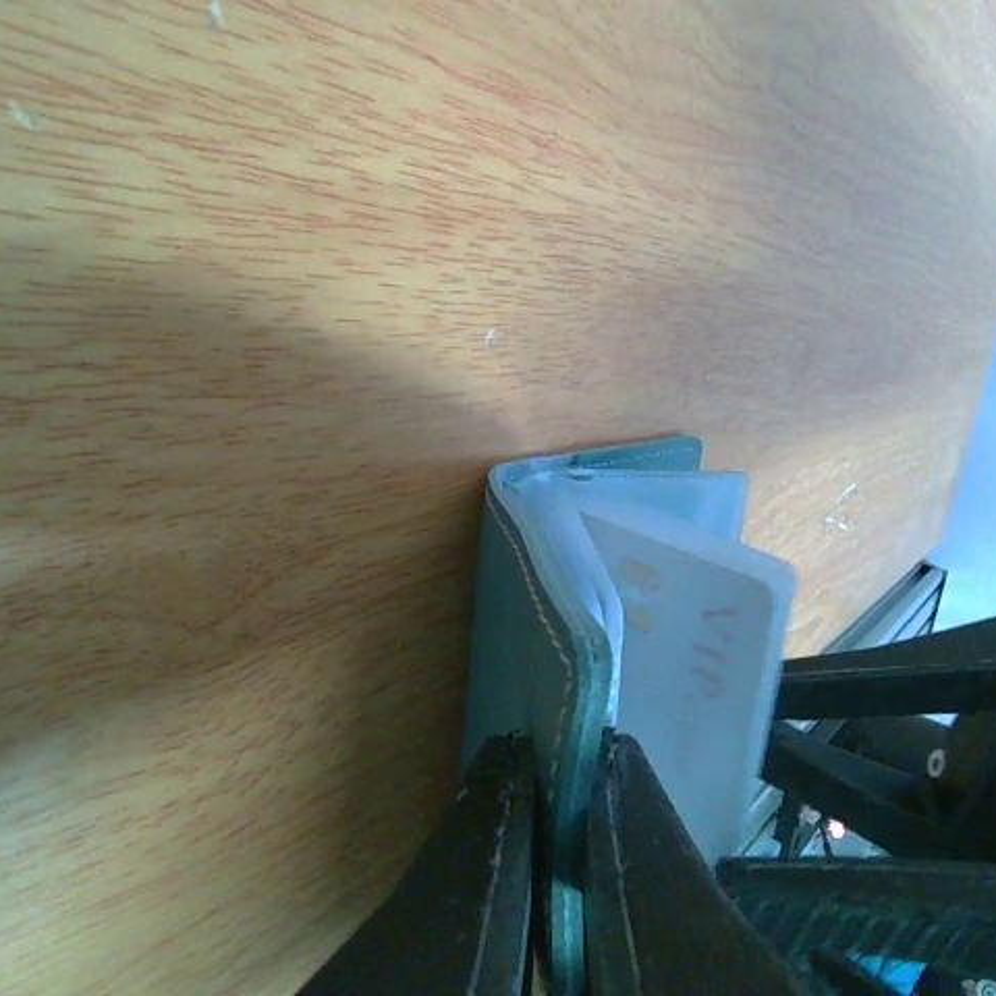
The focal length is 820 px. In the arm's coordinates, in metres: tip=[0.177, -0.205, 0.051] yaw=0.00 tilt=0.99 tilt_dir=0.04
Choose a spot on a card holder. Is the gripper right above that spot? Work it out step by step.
Card holder: at (530, 623)
Spot straight below the gripper: (306, 655)
Gap right in the picture ≈ 0.010 m
Gap up in the picture ≈ 0.012 m
Picture right, in the arm's axes = (cos(yaw), sin(yaw)) = (cos(0.00), sin(0.00)) = (1.000, 0.000)
Picture up, in the arm's axes = (-sin(yaw), cos(yaw)) = (0.000, 1.000)
Move = gap right × picture right + gap up × picture up = 0.010 × (1.000, 0.000) + 0.012 × (0.000, 1.000) = (0.010, 0.012) m
New position = tip + move = (0.177, -0.205) + (0.010, 0.012) = (0.187, -0.193) m
Length of the move = √(0.010² + 0.012²) = 0.016 m
Lined up (within 0.02 m)? 0.016 < 0.02, so yes
